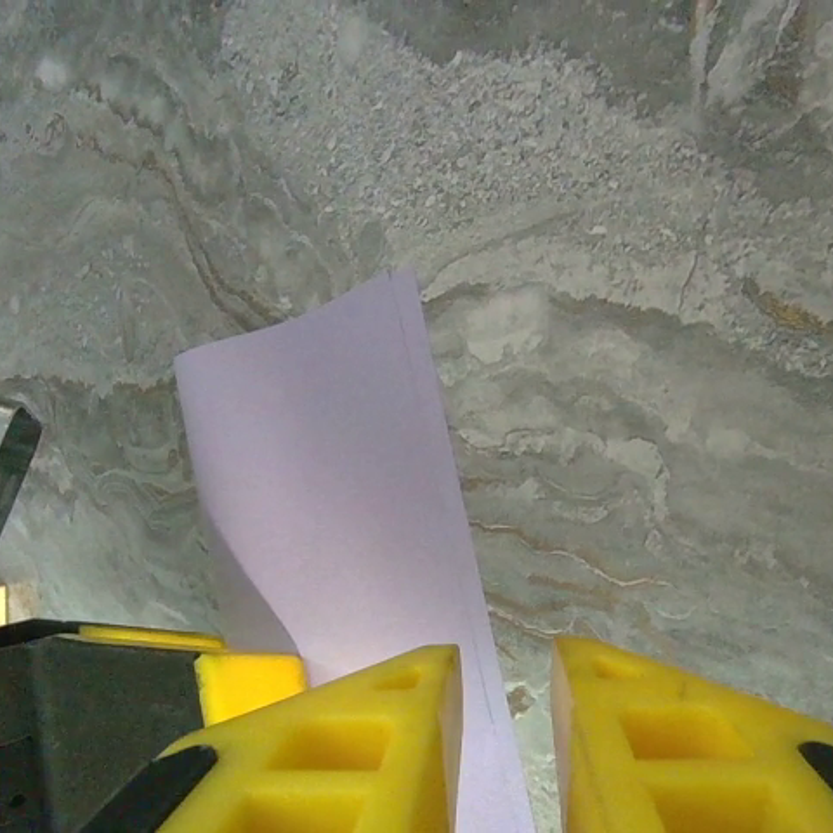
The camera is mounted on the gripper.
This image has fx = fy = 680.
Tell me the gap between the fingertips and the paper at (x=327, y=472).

around 0.119 m

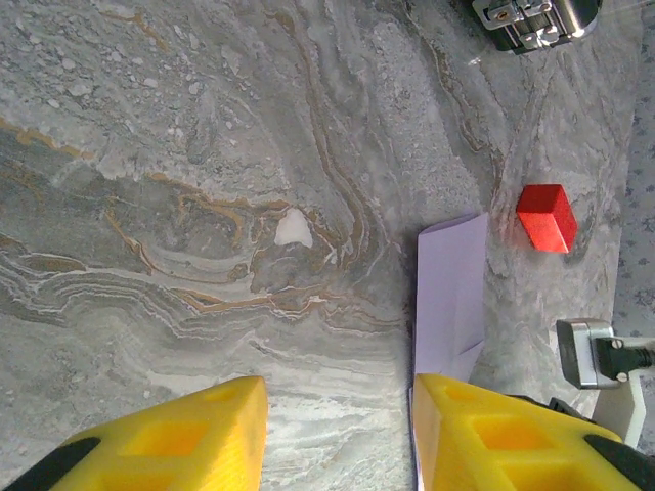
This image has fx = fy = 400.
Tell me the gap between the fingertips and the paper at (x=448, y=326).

around 0.199 m

